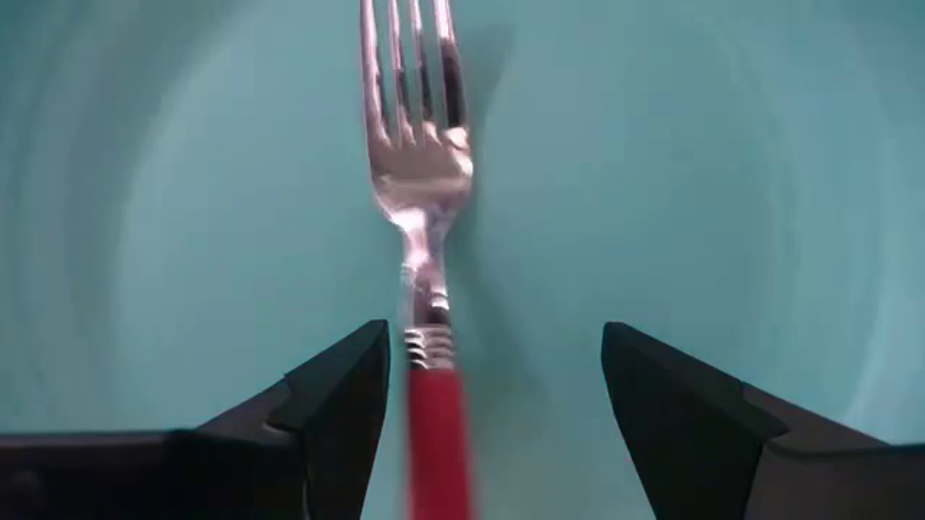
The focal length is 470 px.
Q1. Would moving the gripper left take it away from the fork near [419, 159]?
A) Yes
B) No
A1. B) No

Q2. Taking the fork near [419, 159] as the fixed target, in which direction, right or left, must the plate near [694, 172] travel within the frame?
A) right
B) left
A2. B) left

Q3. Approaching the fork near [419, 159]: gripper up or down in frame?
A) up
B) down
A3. A) up

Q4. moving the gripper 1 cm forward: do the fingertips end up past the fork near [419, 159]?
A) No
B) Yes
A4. A) No

